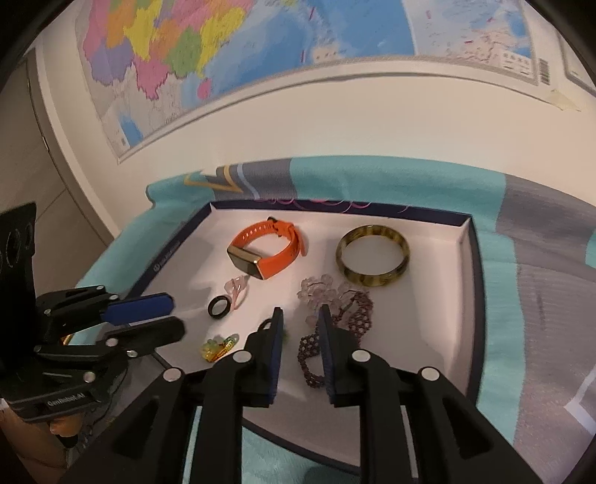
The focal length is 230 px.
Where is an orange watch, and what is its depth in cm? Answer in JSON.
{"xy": [261, 267], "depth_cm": 18.5}
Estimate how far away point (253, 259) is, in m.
0.183
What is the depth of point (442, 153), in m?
0.186
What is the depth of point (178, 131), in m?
0.324
